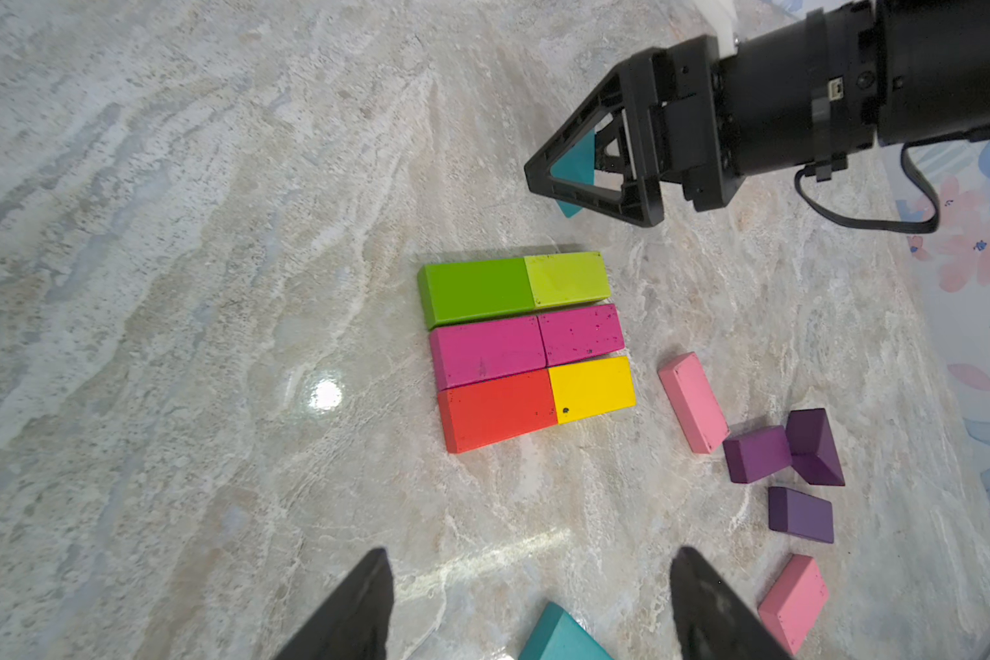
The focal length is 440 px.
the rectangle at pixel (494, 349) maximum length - 6.2 centimeters.
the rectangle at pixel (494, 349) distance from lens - 23.1 centimeters.
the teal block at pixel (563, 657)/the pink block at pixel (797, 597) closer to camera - The teal block.
